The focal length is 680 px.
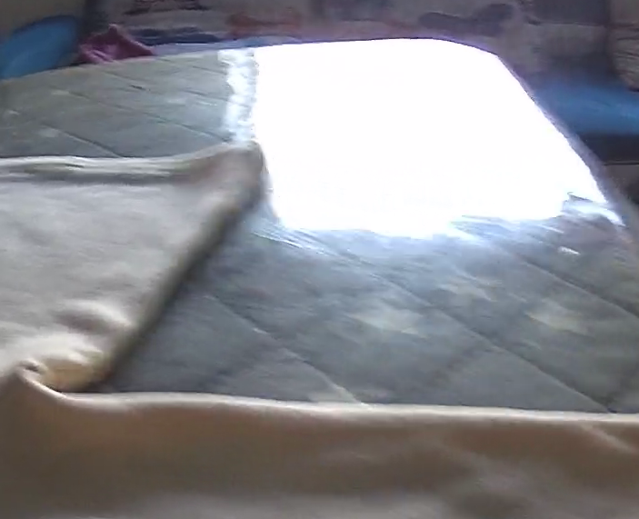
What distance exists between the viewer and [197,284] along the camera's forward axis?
27.6 cm

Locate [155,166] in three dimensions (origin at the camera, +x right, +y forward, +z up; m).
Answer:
(-0.091, 0.372, 0.054)

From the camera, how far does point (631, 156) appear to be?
55.37 inches

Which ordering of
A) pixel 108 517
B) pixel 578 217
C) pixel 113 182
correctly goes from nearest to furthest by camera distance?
1. pixel 108 517
2. pixel 578 217
3. pixel 113 182

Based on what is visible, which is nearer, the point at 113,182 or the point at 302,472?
the point at 302,472

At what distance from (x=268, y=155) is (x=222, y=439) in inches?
9.20

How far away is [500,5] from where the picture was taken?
5.831 ft

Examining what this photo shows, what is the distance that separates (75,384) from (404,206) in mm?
183

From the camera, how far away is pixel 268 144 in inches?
16.16

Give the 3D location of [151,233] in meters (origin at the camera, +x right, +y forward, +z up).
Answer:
(-0.077, 0.306, 0.013)

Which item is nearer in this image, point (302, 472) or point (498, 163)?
point (302, 472)

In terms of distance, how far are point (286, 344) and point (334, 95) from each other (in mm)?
295

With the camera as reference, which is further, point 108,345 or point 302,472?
point 108,345

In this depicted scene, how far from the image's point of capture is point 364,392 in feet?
0.709

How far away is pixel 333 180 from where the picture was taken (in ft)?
1.180

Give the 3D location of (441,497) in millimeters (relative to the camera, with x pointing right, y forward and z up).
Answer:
(33, 172, -63)

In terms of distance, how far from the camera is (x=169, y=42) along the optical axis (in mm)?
1739

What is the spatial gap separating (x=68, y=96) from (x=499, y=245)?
415 mm

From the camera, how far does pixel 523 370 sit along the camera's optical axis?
22.4 centimetres

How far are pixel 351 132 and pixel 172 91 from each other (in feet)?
0.603

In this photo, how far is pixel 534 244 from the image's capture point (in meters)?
0.297

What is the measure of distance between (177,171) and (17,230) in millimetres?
92

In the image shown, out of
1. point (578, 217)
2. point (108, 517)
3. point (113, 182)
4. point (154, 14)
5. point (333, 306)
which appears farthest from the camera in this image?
point (154, 14)
